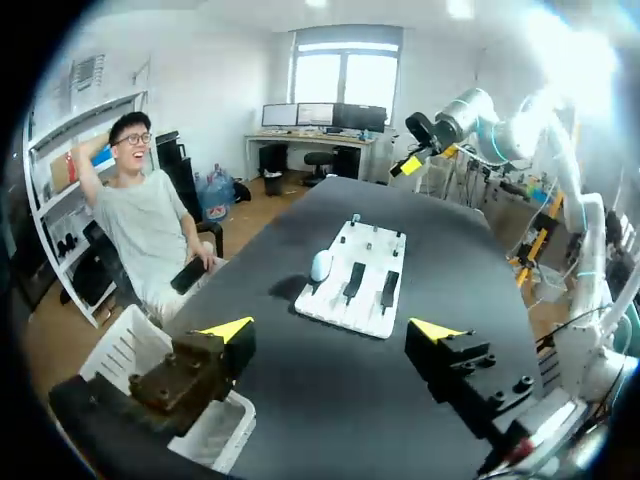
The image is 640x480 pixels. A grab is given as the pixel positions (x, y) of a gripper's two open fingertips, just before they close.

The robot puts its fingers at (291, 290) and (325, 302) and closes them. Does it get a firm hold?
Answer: No

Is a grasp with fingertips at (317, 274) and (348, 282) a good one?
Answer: No

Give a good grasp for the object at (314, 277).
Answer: [[308, 266], [331, 276]]

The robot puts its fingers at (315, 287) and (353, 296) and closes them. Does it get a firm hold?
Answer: No

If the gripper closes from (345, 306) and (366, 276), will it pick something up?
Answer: Yes

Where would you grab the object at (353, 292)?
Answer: [[341, 284], [365, 291]]

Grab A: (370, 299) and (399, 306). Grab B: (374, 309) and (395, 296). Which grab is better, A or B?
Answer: A

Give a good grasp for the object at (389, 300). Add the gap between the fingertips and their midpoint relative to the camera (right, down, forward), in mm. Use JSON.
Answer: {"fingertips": [[374, 296], [397, 301]], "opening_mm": 41, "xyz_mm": [95, 91, 334]}

